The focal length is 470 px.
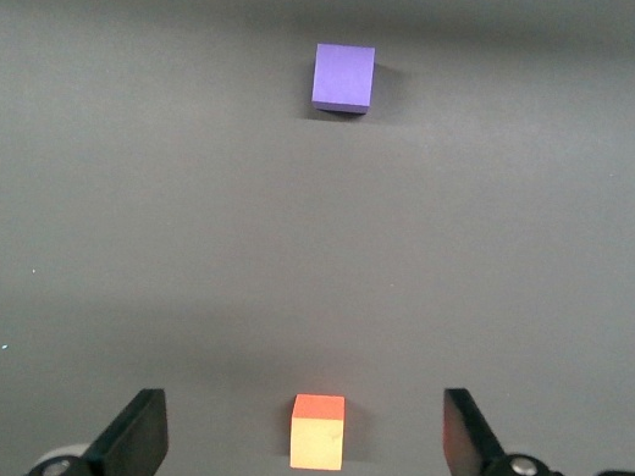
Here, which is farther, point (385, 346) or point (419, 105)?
point (385, 346)

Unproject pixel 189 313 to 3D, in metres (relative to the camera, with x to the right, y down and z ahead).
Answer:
(-0.161, 0.095, 0.599)

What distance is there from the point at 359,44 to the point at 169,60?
0.744 ft

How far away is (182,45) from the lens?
561 mm

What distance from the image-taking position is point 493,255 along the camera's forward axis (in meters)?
0.567

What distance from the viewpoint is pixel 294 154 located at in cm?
56.8

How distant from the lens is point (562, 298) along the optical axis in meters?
0.568

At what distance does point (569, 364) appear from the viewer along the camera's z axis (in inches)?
22.70

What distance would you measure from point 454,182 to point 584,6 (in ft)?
0.803

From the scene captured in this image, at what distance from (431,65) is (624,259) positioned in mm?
328

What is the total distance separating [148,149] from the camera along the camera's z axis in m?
0.578

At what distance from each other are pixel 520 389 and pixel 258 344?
33.5 cm

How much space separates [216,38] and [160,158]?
157mm

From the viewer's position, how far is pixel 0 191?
59.7cm

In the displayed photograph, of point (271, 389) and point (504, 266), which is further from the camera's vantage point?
point (271, 389)

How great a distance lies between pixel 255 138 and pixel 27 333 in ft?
1.287

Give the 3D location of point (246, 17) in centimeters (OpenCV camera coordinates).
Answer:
(-8.4, -25.8, 55.3)

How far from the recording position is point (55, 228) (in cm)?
59.8

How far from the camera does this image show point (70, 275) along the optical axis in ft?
1.980

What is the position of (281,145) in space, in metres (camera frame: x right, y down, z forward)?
(-0.043, -0.110, 0.568)
